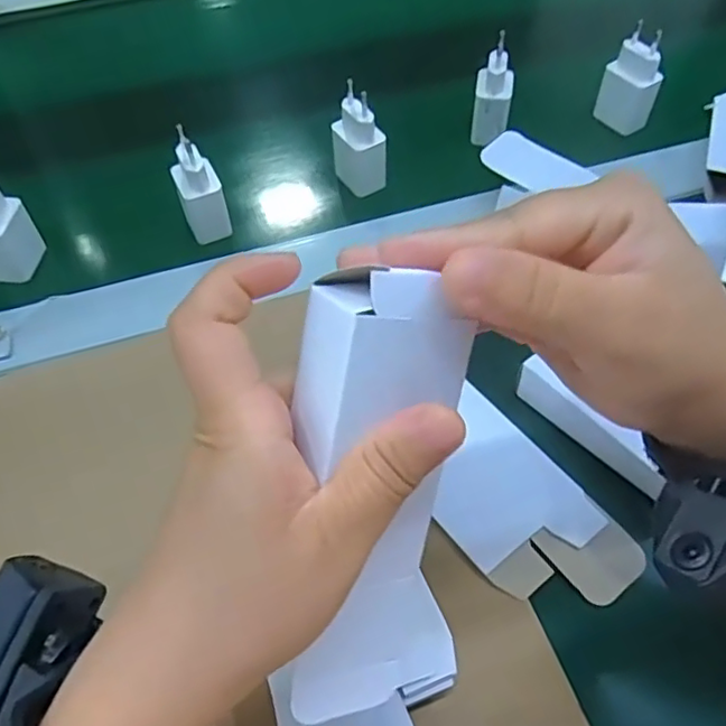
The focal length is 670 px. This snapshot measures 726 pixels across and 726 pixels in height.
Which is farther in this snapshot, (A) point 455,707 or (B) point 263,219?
(B) point 263,219

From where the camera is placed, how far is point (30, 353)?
426 millimetres

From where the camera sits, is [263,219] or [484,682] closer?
[484,682]

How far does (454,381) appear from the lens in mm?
197

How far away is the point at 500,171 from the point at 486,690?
12.82 inches

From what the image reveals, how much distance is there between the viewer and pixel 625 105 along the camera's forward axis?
537 mm

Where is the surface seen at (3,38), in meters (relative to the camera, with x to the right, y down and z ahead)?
(-0.384, -0.347, 0.716)

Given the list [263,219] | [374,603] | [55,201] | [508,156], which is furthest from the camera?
[263,219]

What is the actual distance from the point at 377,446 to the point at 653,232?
0.320 ft

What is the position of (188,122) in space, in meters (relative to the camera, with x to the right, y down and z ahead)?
(-0.461, -0.636, 1.773)

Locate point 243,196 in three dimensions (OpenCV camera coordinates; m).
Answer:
(-0.353, -0.492, 1.980)

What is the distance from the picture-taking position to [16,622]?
204 mm

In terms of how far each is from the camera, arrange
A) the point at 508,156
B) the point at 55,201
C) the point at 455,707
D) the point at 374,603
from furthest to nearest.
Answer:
the point at 55,201 > the point at 508,156 > the point at 455,707 > the point at 374,603

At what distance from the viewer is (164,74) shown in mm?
1685

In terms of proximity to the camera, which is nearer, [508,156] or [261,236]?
[508,156]

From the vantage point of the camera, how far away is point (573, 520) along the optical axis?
34.3 cm

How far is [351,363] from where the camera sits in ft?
0.583

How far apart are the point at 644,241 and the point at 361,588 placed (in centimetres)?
13.5

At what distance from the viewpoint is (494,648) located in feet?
1.043

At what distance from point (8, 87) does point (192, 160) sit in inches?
17.22

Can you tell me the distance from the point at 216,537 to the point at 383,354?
6.4 centimetres

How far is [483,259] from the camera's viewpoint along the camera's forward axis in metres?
0.174

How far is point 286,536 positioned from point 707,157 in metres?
0.441
